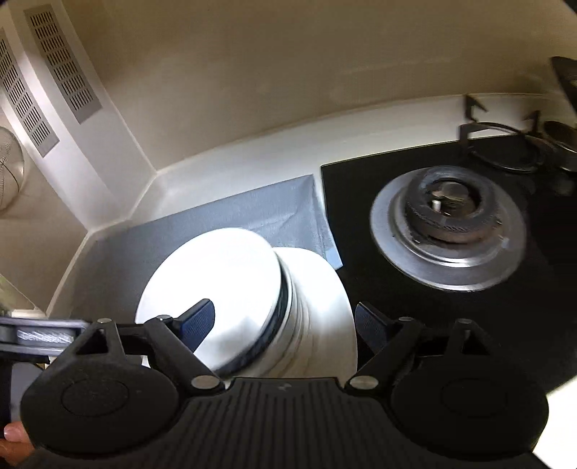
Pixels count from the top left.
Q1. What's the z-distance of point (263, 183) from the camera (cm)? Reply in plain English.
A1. The estimated depth of point (263, 183) from the camera is 46.0 centimeters.

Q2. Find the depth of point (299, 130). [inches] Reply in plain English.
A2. Relative to the camera, point (299, 130) sits at a depth of 19.0 inches.

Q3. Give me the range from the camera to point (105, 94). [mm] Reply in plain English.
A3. From where the picture was taken, point (105, 94) is about 405 millimeters away.

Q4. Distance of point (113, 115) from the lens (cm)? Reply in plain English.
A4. Measured from the camera, point (113, 115) is 43.1 centimeters away.

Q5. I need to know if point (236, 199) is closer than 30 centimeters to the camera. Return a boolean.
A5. False

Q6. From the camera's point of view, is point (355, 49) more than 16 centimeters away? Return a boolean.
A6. True

